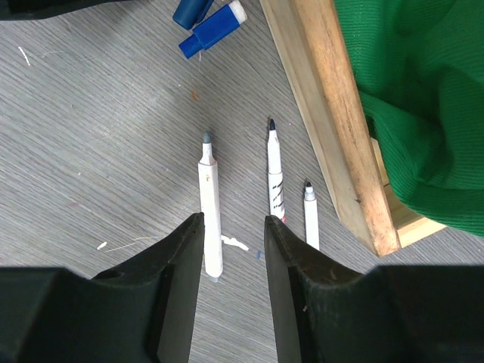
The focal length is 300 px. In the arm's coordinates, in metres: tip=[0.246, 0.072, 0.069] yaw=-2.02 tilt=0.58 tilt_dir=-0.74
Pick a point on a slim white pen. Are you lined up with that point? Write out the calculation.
Slim white pen: at (207, 165)
Spot straight below the gripper: (219, 185)
Error right in the image ≈ -0.007 m
Error up in the image ≈ 0.015 m
Image right, in the arm's axes = (cos(yaw), sin(yaw)) = (cos(-2.02), sin(-2.02)) = (-0.434, -0.901)
Image up, in the arm's axes = (-sin(yaw), cos(yaw)) = (0.901, -0.434)
Move = error right · image right + error up · image up = -0.007 · (-0.434, -0.901) + 0.015 · (0.901, -0.434) = (0.017, 0.000) m
New position = tip + move = (0.246, 0.072) + (0.017, 0.000) = (0.263, 0.072) m
Distance to move = √(0.017² + 0.000²) = 0.017 m
Lined up (within 0.02 m)? 0.017 < 0.02, so yes
